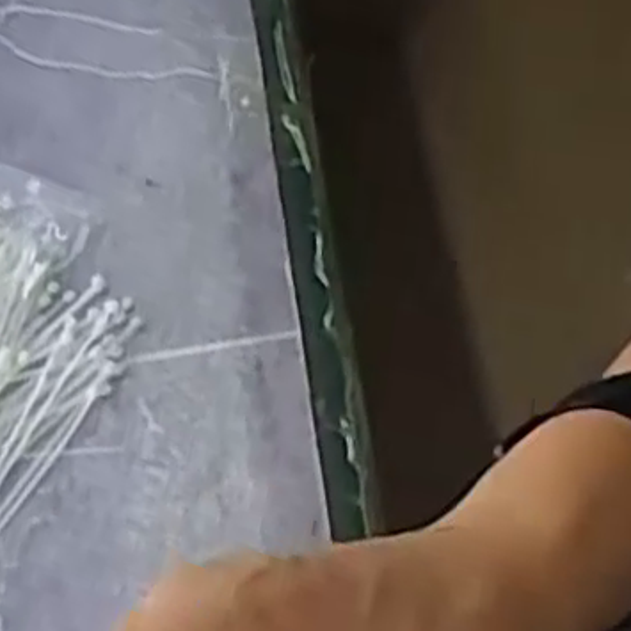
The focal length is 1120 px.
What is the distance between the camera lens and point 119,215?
47.6 cm

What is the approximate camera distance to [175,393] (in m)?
0.43

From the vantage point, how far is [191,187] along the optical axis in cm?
48.4

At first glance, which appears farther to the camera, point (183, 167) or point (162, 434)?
point (183, 167)

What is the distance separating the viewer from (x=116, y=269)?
1.517 feet

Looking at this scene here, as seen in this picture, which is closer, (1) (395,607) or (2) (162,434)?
(1) (395,607)

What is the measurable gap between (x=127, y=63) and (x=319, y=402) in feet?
0.66

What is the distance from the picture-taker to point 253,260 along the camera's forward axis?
461 millimetres

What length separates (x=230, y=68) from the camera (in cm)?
51.8

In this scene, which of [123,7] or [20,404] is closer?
[20,404]

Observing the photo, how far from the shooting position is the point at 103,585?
1.322 ft

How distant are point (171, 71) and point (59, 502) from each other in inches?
8.31

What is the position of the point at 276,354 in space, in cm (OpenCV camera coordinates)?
(-1.5, 1.5, 44.0)

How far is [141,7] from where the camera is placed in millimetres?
542

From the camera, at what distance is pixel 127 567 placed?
1.333 feet

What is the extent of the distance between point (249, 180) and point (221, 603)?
0.29 m

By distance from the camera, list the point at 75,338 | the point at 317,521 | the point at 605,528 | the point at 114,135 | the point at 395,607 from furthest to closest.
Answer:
1. the point at 114,135
2. the point at 75,338
3. the point at 317,521
4. the point at 605,528
5. the point at 395,607

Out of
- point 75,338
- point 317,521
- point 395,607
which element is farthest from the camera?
point 75,338

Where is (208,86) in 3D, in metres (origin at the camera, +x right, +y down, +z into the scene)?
(-0.050, -0.107, 0.515)

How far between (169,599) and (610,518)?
109mm

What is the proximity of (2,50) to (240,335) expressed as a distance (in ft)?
0.67

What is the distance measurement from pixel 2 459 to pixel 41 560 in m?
0.04

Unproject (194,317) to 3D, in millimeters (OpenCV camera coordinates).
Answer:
(-49, 1, 452)
